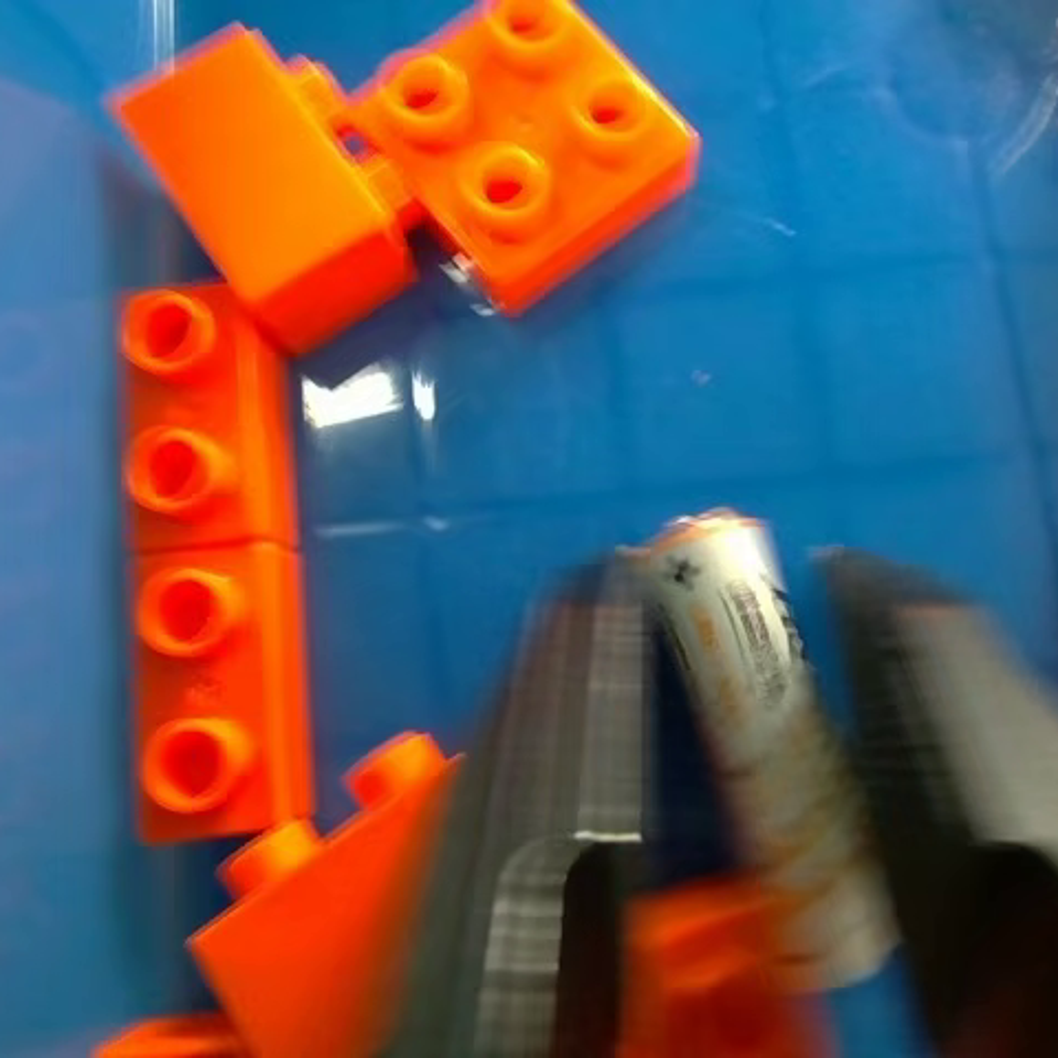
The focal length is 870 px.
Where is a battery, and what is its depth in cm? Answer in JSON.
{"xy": [787, 787], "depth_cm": 8.8}
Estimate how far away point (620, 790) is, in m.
0.065
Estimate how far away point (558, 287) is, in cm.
11.4
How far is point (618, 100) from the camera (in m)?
0.107
